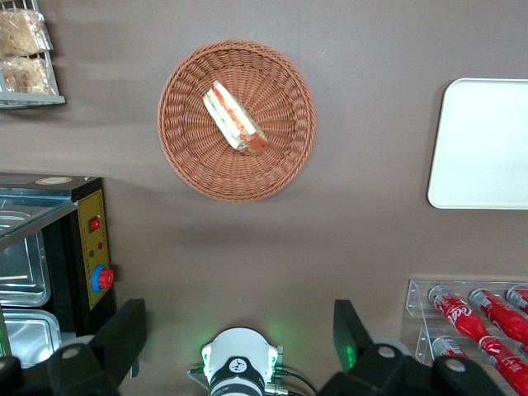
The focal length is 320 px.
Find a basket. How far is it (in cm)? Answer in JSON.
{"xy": [181, 141], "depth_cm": 62.7}
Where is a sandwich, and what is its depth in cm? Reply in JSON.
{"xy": [234, 117], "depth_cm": 54.0}
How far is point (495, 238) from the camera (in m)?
0.72
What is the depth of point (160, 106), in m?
0.58
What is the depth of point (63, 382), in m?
0.09
